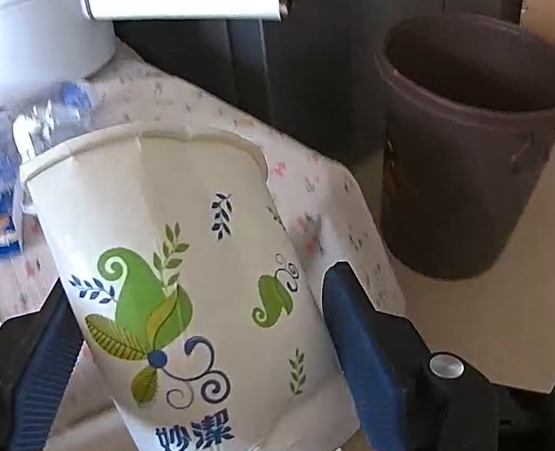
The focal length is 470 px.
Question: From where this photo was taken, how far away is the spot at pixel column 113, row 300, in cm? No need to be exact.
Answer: 8 cm

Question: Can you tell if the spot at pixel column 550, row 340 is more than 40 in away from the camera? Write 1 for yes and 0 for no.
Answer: 0

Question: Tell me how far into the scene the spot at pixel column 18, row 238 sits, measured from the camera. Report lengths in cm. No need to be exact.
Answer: 29 cm

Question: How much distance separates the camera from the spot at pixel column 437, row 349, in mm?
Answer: 568 mm

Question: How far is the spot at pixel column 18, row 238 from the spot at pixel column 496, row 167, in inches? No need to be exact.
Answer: 18 in

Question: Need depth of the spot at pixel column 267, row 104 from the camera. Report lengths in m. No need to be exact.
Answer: 0.57 m

